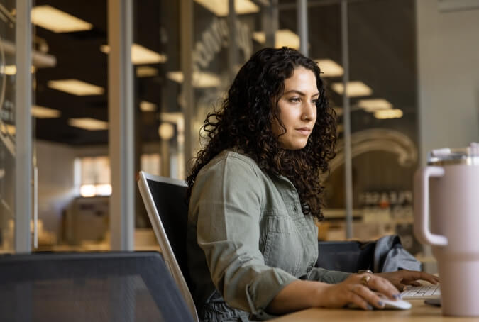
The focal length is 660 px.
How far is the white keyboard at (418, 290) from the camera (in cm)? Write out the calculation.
Edges: (401, 293), (440, 293)
Physical size ≈ 7.5 cm
Size in the image = 440 - 401 = 39 px
Distance = focal length · physical size / size in the image = 660 · 7.5 / 39 = 126.9 cm
